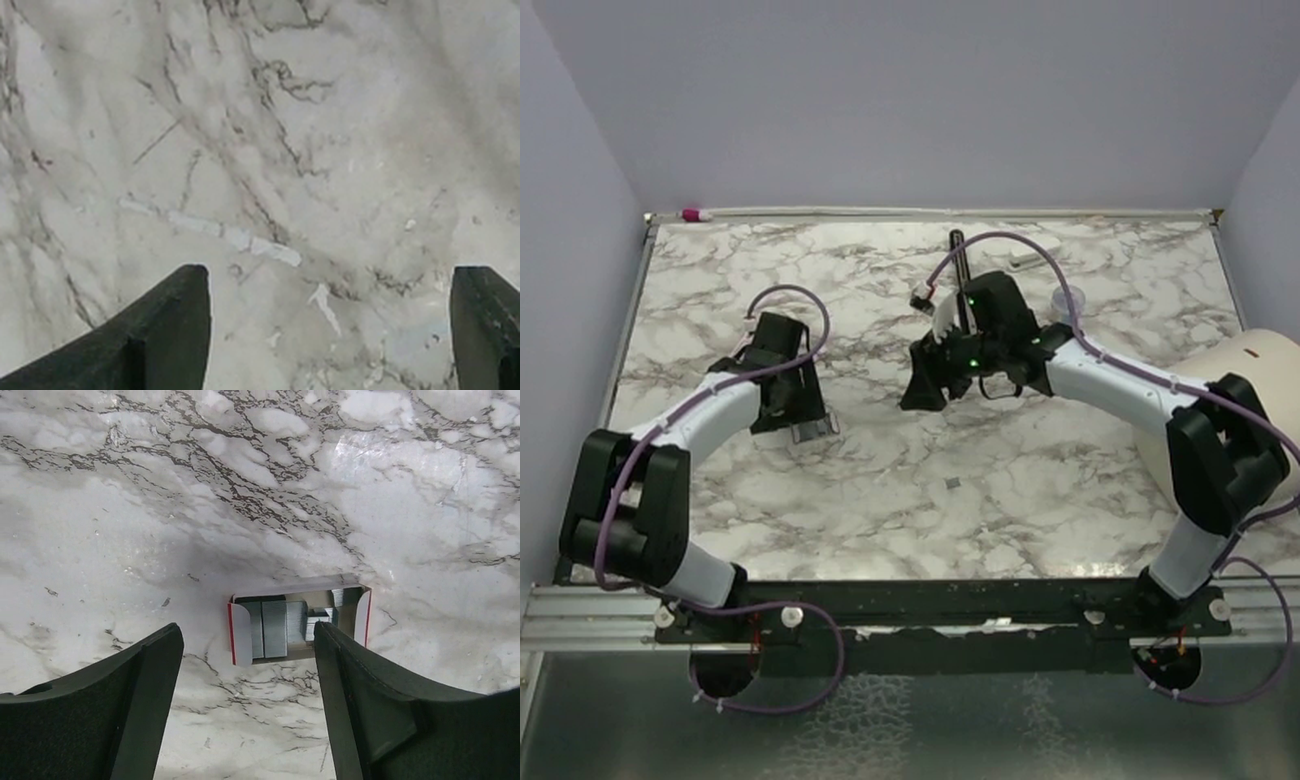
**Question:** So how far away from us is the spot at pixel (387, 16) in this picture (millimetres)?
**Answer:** 266 mm

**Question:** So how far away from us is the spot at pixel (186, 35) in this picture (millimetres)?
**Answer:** 315 mm

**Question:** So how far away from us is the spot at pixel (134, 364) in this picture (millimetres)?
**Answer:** 101 mm

